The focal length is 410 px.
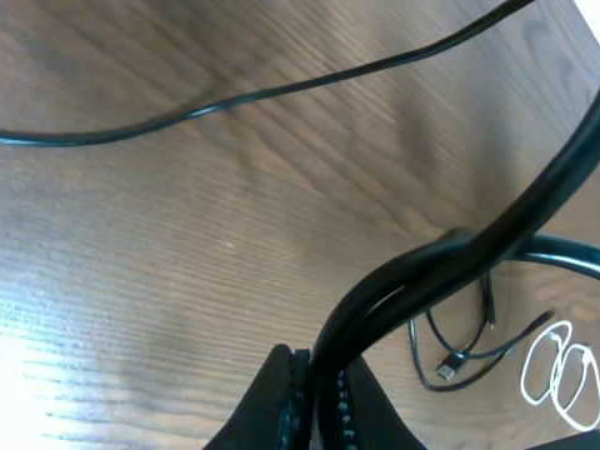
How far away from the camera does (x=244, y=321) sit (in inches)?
10.54

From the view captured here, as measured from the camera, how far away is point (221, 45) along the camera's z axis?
23.8 centimetres

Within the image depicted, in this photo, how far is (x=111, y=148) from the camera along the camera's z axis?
212 mm

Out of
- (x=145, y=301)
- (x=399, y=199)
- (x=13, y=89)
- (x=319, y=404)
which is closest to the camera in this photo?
(x=319, y=404)

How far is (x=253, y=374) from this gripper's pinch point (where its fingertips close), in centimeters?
19.6

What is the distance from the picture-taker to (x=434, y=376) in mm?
392

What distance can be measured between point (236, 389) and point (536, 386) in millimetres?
453

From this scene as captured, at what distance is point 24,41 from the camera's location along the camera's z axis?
0.188 meters

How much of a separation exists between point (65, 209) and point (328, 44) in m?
0.193

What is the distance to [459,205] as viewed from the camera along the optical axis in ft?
1.260

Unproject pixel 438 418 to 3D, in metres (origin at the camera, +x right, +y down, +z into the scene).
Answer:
(0.140, 0.196, 0.404)

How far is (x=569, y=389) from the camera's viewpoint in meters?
0.588

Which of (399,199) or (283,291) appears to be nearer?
(283,291)

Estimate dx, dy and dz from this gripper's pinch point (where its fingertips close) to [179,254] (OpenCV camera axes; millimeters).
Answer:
(-73, -17, 143)

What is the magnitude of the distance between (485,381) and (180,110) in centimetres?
42.8

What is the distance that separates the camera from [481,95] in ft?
1.262

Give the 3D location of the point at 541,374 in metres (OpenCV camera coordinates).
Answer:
(0.325, 0.201, 0.528)

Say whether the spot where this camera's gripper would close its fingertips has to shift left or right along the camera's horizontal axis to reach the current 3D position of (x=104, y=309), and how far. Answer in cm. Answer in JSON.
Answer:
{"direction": "left", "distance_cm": 10.7}

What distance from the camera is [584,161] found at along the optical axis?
0.068 meters

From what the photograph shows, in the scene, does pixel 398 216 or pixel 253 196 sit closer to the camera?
pixel 253 196

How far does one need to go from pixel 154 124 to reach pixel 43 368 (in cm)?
13.6

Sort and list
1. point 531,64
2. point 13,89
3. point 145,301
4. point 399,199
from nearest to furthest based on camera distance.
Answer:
point 13,89, point 145,301, point 399,199, point 531,64

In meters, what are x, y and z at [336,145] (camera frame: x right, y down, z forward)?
(0.027, -0.057, 0.293)

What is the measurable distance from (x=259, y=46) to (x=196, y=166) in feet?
0.278

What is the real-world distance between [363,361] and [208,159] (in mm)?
185

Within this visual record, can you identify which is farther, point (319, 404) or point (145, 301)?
point (145, 301)

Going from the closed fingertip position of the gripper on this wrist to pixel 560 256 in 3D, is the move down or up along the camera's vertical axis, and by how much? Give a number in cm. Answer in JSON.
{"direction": "up", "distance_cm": 2.7}
